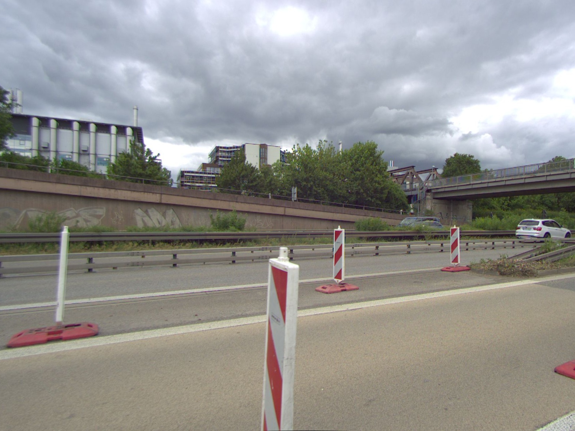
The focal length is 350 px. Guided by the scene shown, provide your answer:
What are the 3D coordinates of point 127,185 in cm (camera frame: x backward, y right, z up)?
(-2522, -1108, 197)

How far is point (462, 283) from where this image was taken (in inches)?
310

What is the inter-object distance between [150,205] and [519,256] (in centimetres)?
2343

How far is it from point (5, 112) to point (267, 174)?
27367 mm

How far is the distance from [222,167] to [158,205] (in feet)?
51.5

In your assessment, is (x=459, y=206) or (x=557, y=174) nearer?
(x=557, y=174)

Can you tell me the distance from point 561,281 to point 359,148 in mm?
47875

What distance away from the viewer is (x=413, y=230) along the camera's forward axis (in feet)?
71.3

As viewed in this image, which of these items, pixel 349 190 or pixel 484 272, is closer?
pixel 484 272

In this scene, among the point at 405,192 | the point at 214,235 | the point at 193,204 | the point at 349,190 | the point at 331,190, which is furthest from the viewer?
the point at 405,192

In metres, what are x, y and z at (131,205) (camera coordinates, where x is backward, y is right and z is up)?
(-25.78, -10.99, 0.70)

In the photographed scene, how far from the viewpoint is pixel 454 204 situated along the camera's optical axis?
5805 centimetres

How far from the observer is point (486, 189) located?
47027 millimetres

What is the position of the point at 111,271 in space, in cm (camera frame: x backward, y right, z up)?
(-942, -454, -139)

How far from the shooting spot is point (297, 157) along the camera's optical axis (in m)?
54.2

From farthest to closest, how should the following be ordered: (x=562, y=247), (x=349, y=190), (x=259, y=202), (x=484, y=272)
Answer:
(x=349, y=190) → (x=259, y=202) → (x=562, y=247) → (x=484, y=272)

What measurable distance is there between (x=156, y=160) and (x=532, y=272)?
118 ft

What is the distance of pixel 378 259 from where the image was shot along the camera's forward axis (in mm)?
12194

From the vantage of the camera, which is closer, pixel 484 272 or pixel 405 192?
pixel 484 272

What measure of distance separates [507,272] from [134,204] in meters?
23.8

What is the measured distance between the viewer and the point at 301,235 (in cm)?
1862

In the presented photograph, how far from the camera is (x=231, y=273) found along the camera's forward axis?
929 centimetres

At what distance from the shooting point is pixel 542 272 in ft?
30.7
